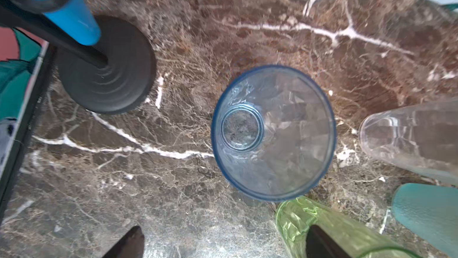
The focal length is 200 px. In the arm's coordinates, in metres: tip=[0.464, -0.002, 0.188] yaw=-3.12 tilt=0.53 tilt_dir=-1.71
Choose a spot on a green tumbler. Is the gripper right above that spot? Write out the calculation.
Green tumbler: at (359, 243)
Where the gripper would land: (212, 172)
Error right in the image ≈ 0.100 m
Error up in the image ≈ -0.027 m
Image right, in the arm's axes = (cos(yaw), sin(yaw)) = (cos(-3.12), sin(-3.12)) = (-1.000, -0.022)
Image up, in the arm's axes = (-sin(yaw), cos(yaw)) = (0.022, -1.000)
Move = error right × image right + error up × image up = 0.100 × (-1.000, -0.022) + (-0.027) × (0.022, -1.000) = (-0.101, 0.025) m
New position = tip + move = (0.464, -0.002) + (-0.101, 0.025) = (0.363, 0.023) m
Distance to move = √((-0.101)² + 0.025²) = 0.104 m
Lined up (within 0.02 m)? 0.104 ≥ 0.02, so no
